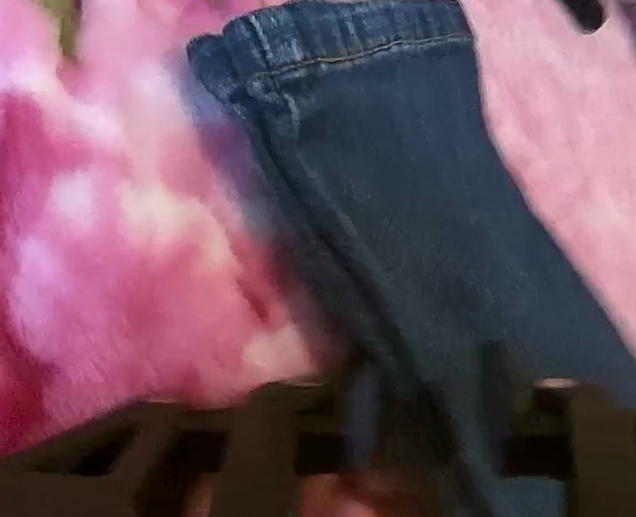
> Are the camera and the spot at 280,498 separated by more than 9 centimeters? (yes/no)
no
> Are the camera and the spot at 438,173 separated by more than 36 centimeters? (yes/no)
no
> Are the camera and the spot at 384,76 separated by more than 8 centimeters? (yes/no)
yes
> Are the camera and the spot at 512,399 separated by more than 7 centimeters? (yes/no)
yes
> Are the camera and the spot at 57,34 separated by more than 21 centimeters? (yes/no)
no
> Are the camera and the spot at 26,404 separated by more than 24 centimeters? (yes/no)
no
